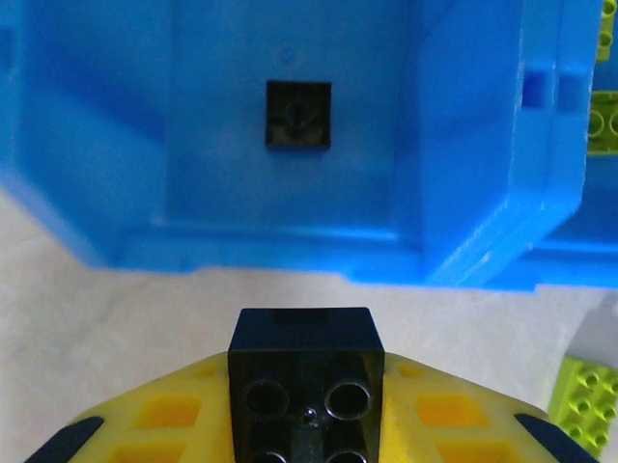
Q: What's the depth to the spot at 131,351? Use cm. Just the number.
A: 21
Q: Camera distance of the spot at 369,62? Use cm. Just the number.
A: 21
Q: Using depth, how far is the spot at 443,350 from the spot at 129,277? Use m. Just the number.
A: 0.18
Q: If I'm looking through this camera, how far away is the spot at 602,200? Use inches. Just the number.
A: 9
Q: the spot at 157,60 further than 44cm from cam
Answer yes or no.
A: No
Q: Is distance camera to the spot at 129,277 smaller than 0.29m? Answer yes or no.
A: Yes
